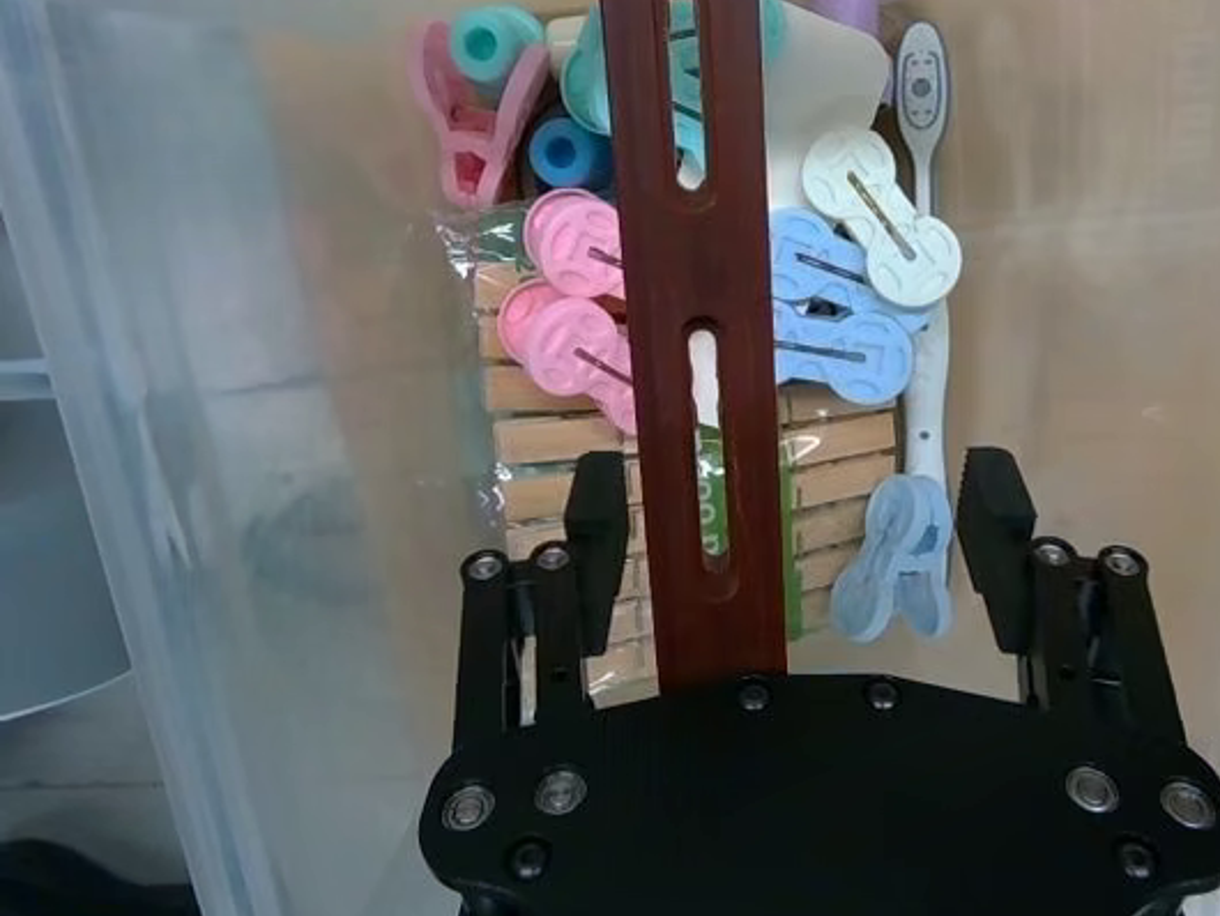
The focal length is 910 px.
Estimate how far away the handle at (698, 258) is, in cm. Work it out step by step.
True span ≈ 2.0 cm
Opposite edges: (622, 264), (767, 253)
Apparent span = √((767 - 622)² + (264 - 253)²) = 145 px
Depth = focal length × true span / apparent span = 910 × 2.0 / 145 = 12.6 cm
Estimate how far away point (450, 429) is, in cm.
29.4
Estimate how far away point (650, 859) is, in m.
0.104
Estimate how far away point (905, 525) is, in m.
0.271
